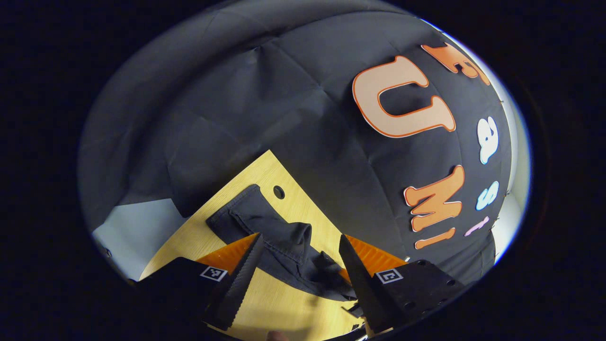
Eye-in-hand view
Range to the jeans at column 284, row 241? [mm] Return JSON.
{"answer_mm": 307}
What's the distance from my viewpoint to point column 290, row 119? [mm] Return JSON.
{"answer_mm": 534}
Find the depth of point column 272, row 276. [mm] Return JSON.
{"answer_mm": 305}
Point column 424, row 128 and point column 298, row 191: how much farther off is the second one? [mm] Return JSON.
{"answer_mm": 336}
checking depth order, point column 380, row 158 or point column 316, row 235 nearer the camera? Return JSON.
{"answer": "point column 380, row 158"}
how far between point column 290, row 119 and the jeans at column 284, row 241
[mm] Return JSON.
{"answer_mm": 463}
